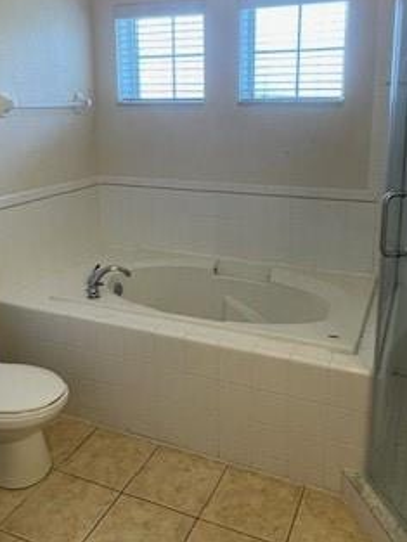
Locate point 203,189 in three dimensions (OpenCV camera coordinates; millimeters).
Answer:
(-1, -509, 2982)

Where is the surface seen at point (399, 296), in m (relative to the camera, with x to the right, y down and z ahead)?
(0.91, 0.11, 2.35)

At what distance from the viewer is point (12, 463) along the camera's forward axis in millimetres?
2042

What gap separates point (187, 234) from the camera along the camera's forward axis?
3101 mm

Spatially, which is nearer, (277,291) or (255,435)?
(255,435)

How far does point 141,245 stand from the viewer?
3.22m

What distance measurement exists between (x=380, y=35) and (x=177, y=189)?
1.42 meters

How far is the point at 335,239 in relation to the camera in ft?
9.05

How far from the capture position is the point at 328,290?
8.61ft

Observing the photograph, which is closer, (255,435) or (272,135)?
(255,435)

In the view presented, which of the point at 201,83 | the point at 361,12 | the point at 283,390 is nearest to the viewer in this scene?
the point at 283,390

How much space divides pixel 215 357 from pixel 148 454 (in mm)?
547

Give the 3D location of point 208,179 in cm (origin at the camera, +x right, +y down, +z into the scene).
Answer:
(3, -57, 296)

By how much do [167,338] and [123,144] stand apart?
1515 millimetres

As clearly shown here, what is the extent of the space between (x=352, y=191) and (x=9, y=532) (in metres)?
2.16

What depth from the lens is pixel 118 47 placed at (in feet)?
9.67

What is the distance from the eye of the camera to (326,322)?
2.28 metres

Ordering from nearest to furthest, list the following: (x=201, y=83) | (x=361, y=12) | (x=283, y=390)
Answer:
(x=283, y=390) < (x=361, y=12) < (x=201, y=83)

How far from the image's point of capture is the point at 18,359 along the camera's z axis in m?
2.53

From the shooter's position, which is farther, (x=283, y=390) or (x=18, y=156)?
(x=18, y=156)

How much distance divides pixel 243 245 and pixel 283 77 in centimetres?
99

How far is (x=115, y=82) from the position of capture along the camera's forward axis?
301 cm

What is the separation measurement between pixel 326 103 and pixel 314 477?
1804 millimetres
